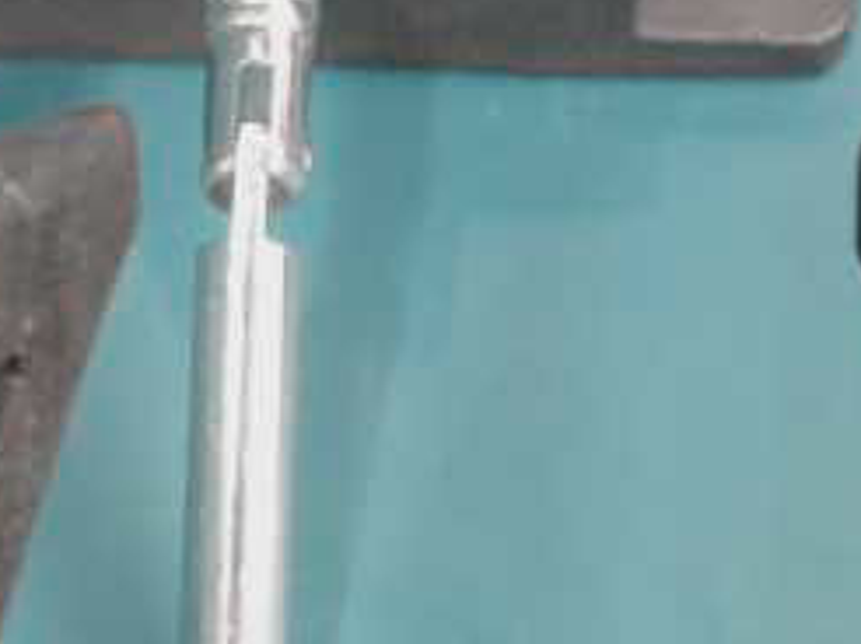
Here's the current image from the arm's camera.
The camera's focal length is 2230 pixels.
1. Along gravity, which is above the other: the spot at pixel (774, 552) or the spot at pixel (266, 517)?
the spot at pixel (266, 517)
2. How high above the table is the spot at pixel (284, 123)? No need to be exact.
approx. 44 mm
